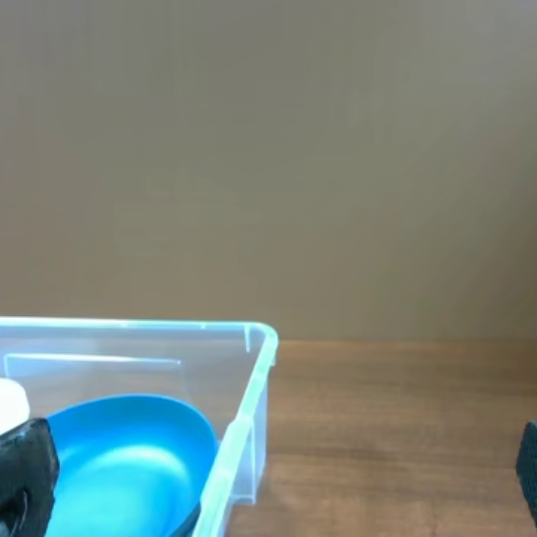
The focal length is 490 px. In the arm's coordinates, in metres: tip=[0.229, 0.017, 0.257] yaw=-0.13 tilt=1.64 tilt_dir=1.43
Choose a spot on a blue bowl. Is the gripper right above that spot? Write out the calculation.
Blue bowl: at (127, 454)
Going straight down, the gripper lands: below the picture
Gap right in the picture ≈ -0.166 m
Gap up in the picture ≈ 0.271 m
Picture right, in the arm's axes = (cos(yaw), sin(yaw)) = (cos(-0.13), sin(-0.13)) = (0.992, -0.130)
Picture up, in the arm's axes = (-sin(yaw), cos(yaw)) = (0.130, 0.992)
Move = gap right × picture right + gap up × picture up = -0.166 × (0.992, -0.130) + 0.271 × (0.130, 0.992) = (-0.129, 0.290) m
Goal = tip + move = (0.229, 0.017) + (-0.129, 0.290) = (0.100, 0.307) m
Distance to move = √((-0.129)² + 0.290²) = 0.317 m
Lined up (within 0.02 m)? 0.317 ≥ 0.02, so no
